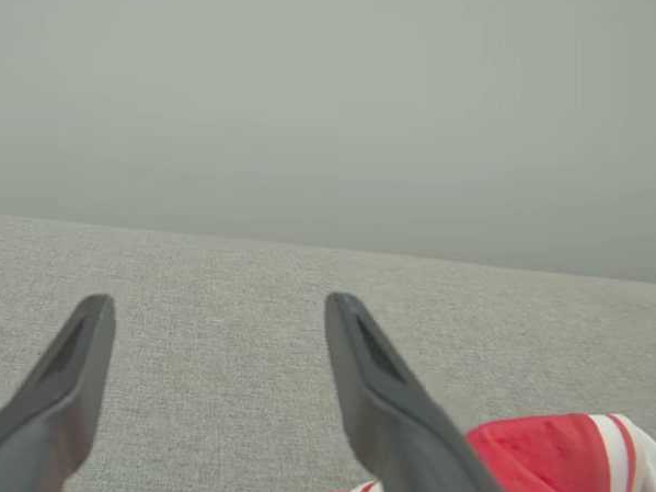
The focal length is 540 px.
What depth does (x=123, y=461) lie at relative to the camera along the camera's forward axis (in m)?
0.223

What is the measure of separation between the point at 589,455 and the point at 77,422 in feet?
0.752

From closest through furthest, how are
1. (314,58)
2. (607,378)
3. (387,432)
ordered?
(387,432), (607,378), (314,58)

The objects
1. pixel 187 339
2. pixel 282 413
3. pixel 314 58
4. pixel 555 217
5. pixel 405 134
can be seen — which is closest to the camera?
pixel 282 413

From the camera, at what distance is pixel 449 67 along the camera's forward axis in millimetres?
620

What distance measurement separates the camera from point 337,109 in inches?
24.63

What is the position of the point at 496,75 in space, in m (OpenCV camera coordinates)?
(0.172, -0.181, 0.632)

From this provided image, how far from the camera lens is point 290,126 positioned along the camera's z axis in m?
0.628

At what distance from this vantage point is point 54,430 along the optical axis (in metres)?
0.066

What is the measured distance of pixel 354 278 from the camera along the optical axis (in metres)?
0.416

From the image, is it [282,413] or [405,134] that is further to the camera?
[405,134]

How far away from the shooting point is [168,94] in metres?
0.587

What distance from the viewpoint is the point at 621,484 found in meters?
0.241

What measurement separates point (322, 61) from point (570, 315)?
34.4 cm

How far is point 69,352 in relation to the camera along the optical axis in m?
0.080

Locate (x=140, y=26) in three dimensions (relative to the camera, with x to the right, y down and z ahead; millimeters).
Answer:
(-195, -233, 546)

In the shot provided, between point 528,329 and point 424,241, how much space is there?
0.338 m

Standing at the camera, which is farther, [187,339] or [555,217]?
[555,217]

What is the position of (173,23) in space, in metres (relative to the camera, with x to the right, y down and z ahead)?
(-0.160, -0.235, 0.551)

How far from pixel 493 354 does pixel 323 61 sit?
0.368m

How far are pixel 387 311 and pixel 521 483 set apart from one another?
166 millimetres

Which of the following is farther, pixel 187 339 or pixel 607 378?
pixel 607 378

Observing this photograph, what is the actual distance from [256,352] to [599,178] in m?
0.557
